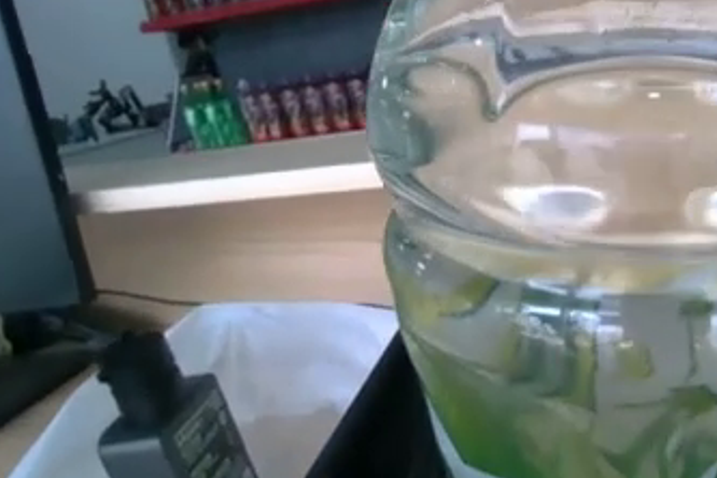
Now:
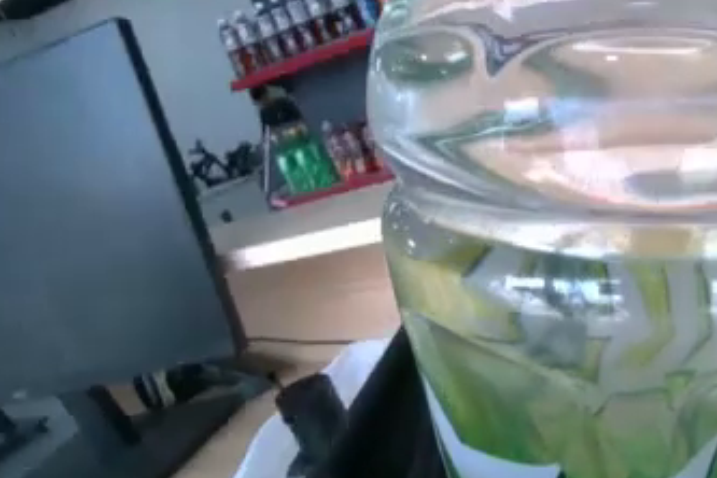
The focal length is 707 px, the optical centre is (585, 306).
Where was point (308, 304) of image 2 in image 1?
[170, 261]
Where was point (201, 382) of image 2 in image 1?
[50, 335]
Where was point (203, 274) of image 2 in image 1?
[50, 213]
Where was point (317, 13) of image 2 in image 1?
out of view
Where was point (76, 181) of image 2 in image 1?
out of view
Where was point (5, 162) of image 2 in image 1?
out of view
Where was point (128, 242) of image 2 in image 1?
out of view
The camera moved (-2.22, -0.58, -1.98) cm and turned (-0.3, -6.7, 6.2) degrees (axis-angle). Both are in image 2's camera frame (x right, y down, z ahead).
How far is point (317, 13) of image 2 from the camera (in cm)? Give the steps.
In image 1: out of view, so can't triangulate
Depth by eye ≈ 199.7 cm
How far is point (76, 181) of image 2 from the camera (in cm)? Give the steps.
In image 1: out of view, so can't triangulate
Depth by eye ≈ 57.2 cm
